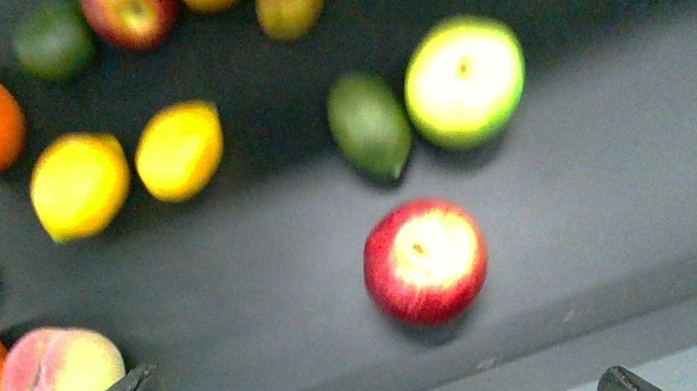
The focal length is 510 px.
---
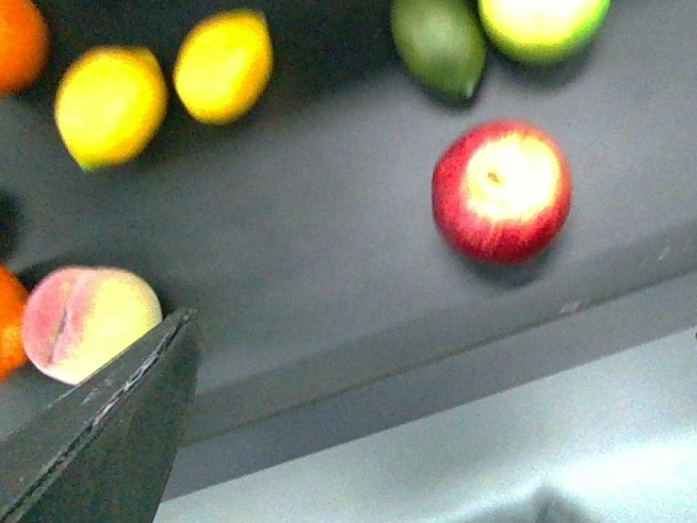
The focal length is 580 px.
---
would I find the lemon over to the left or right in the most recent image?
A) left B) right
A) left
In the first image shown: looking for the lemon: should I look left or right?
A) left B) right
A) left
